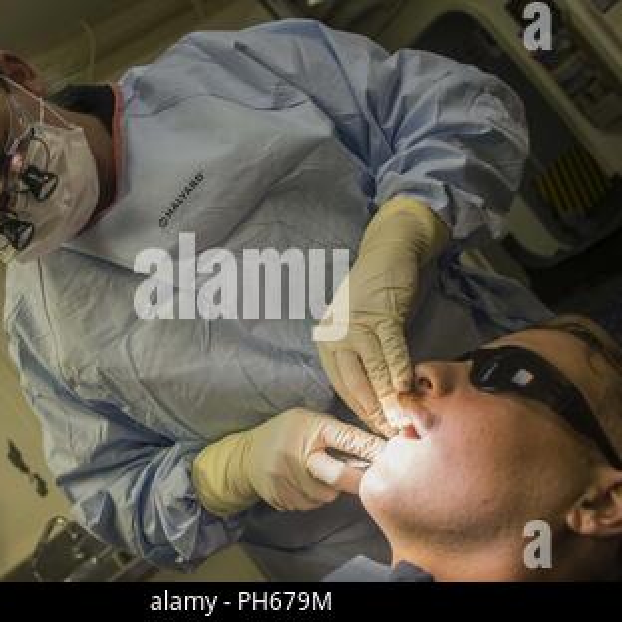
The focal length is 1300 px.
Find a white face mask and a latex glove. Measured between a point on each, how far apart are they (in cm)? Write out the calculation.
White face mask: at (68, 188), depth ≈ 123.6 cm
Latex glove: at (379, 310), depth ≈ 117.7 cm
Offset in the image plane ≈ 31.3 cm
Depth offset = 123.6 − 117.7 = 5.9 cm
Distance = √(offset in the image plane² + depth offset²) = √(31.3² + 5.9²) = 31.9 cm
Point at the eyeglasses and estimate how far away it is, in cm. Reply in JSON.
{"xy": [14, 192], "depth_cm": 121.8}
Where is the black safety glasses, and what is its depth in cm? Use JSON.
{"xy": [539, 389], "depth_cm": 108.6}
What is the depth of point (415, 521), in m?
1.077
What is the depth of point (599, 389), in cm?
109.2
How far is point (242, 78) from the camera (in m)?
1.326
